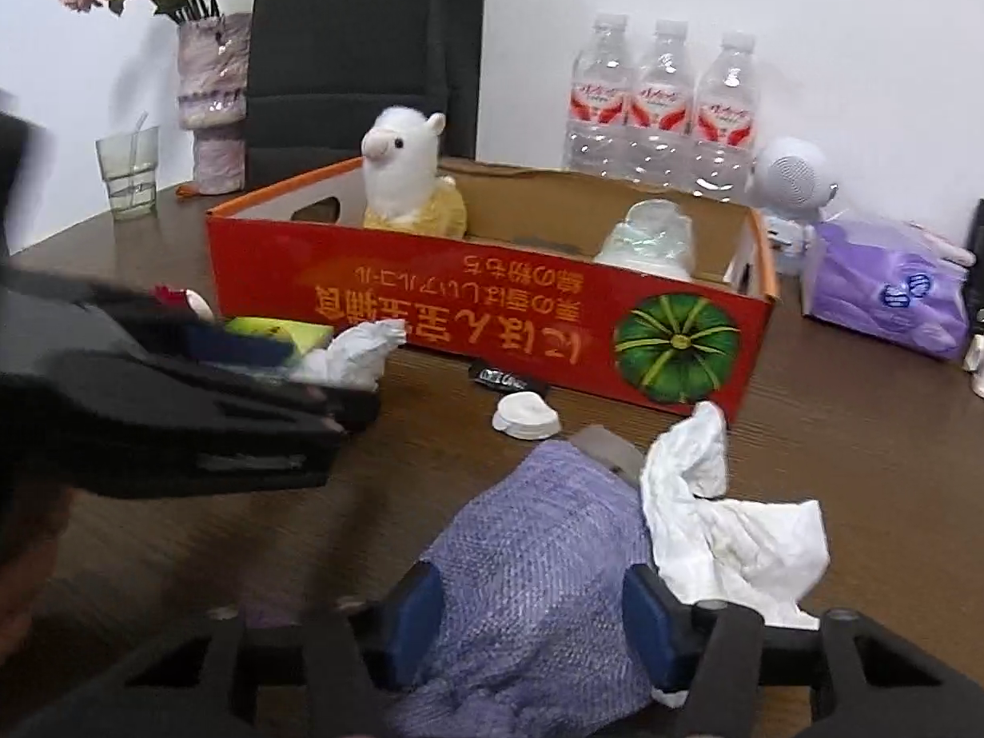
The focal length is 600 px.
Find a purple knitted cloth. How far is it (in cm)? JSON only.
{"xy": [540, 580], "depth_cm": 12.7}
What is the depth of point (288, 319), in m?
0.33
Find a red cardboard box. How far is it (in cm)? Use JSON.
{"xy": [452, 309], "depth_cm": 29.0}
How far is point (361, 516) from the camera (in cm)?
21.6
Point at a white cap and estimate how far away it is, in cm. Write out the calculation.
Pixel: (523, 416)
Opposite edges: (492, 416), (559, 416)
Apparent size = 559 - 492 = 67 px
True size ≈ 2.9 cm
Distance from the camera = focal length × true size / apparent size = 600 × 2.9 / 67 = 26.0 cm
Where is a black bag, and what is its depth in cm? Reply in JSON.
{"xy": [364, 37], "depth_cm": 47.1}
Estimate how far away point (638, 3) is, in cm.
47.6
